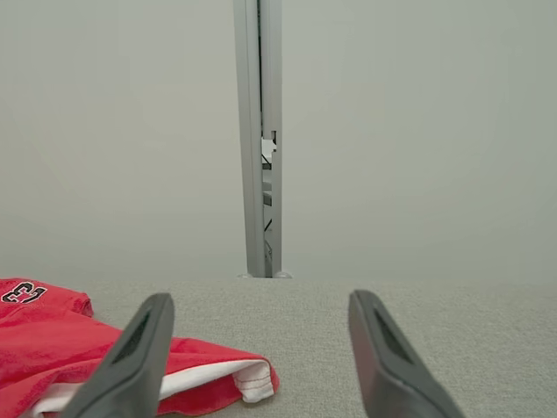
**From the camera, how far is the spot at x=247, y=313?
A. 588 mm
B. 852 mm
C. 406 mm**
C

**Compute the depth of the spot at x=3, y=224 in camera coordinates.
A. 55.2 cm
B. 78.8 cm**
B

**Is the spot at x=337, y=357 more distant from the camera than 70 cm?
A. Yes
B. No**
B

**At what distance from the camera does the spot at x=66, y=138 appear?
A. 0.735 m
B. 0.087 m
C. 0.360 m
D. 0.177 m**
A

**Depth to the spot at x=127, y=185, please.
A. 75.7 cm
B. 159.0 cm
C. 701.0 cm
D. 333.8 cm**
A

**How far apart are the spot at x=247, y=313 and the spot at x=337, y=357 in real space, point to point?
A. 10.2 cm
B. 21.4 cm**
A

